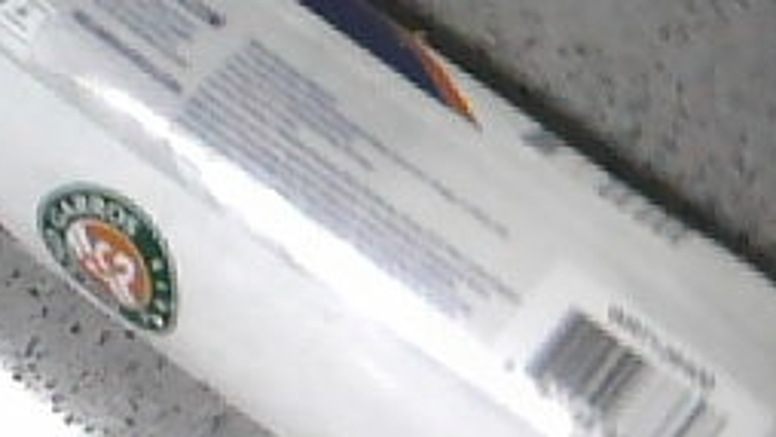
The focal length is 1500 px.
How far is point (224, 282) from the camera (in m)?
0.246
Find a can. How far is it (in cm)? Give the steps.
Pixel: (505, 346)
Endpoints: (138, 333), (372, 4)
Size in pixels = sqrt((372 - 138)^2 + (333 - 4)^2) = 404 px
Real size ≈ 7.1 cm
Depth = focal length * real size / size in pixels = 1500 * 7.1 / 404 = 26.4 cm
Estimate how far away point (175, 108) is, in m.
0.248
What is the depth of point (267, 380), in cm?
25.1
